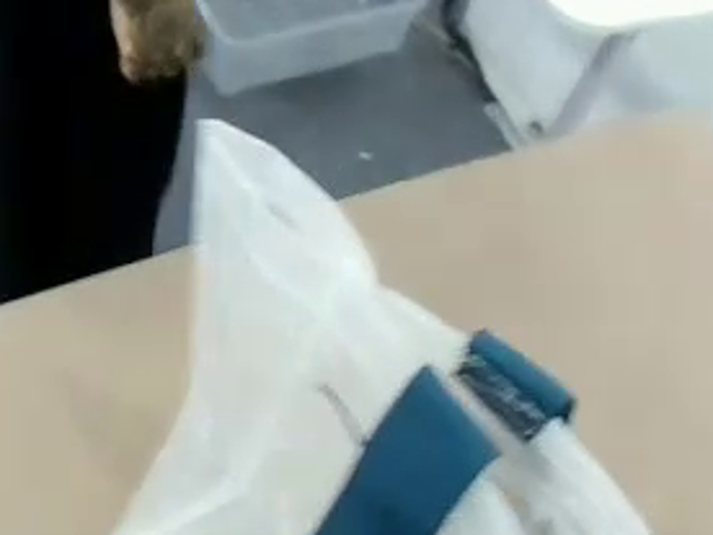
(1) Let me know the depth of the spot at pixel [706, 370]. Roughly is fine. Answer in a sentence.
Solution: That's 72 centimetres.
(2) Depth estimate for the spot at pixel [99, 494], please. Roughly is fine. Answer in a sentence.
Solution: That's 53 centimetres.
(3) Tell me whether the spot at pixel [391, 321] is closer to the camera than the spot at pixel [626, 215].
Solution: yes
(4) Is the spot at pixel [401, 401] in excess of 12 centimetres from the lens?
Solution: yes
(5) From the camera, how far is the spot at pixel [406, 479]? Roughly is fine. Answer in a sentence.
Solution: I'd estimate 30 centimetres.
